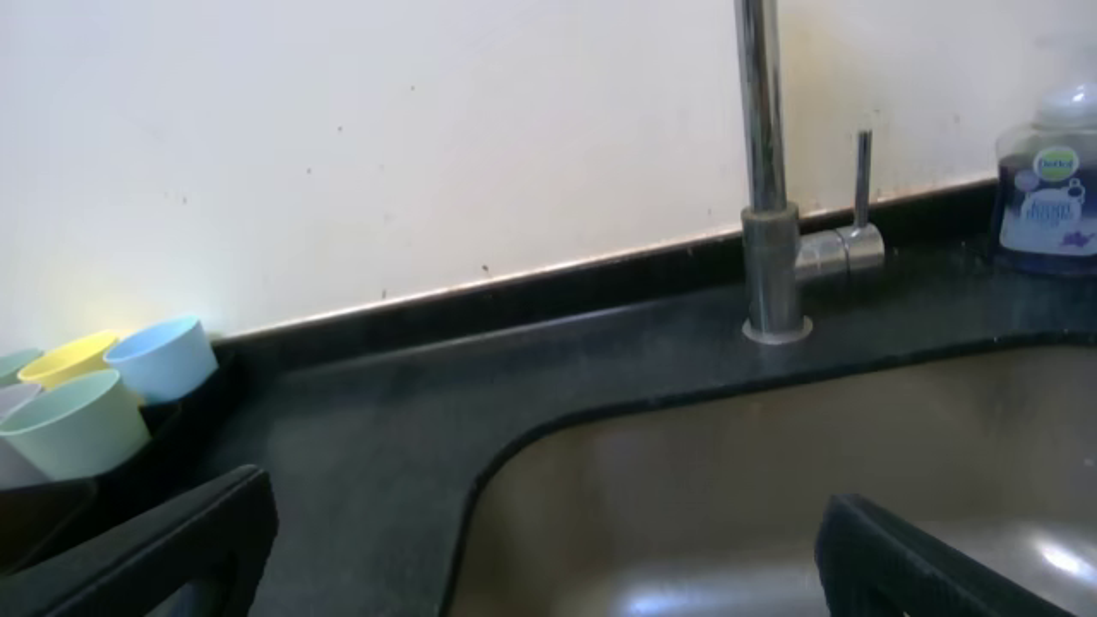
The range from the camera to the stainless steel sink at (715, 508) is 409 millimetres.
